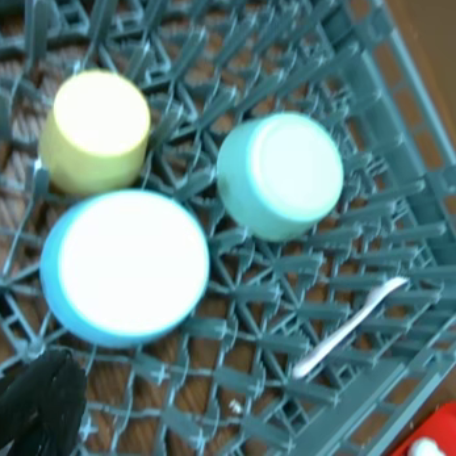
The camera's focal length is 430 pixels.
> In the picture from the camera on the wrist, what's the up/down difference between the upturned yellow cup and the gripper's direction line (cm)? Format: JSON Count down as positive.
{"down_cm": -0.2}
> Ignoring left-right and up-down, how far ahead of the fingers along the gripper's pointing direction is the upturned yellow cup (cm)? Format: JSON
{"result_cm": 20.3}
